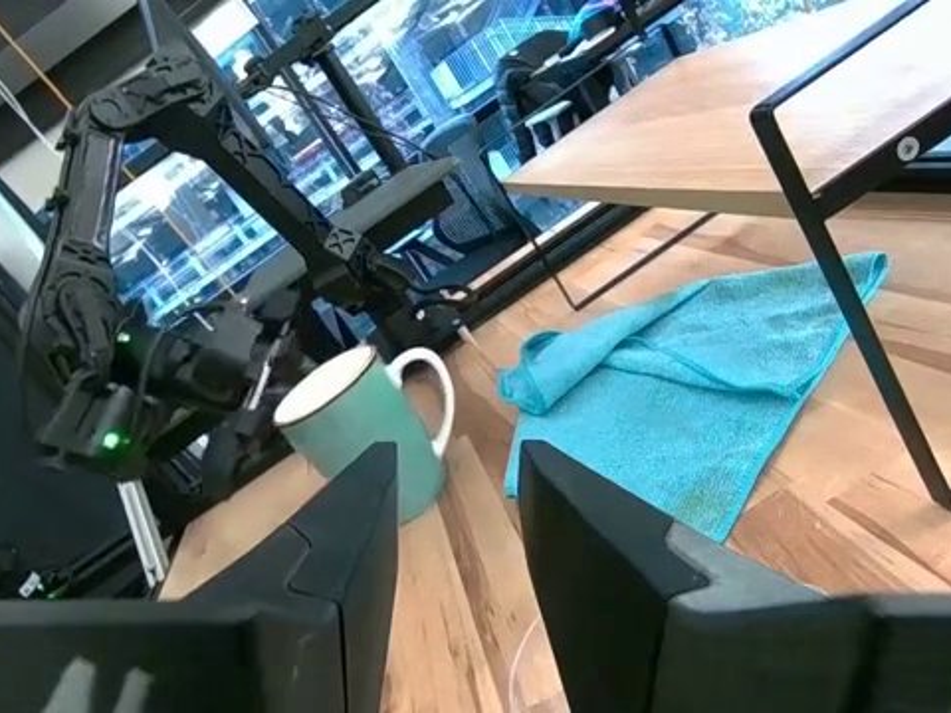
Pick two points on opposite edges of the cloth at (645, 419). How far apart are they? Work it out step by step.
Real span: about 19.8 cm
Endpoints: (514, 440), (808, 395)
Span in pixels = sqrt((808 - 514)^2 + (440 - 395)^2) = 297 px
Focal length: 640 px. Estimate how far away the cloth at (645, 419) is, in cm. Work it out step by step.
Distance = focal length * real span / span in pixels = 640 * 19.8 / 297 = 42.7 cm
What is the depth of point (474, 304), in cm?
79.4
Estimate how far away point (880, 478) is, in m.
0.291
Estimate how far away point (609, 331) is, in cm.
51.4
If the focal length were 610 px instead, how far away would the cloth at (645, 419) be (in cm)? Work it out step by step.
Distance = focal length * real span / span in pixels = 610 * 19.8 / 297 = 40.7 cm
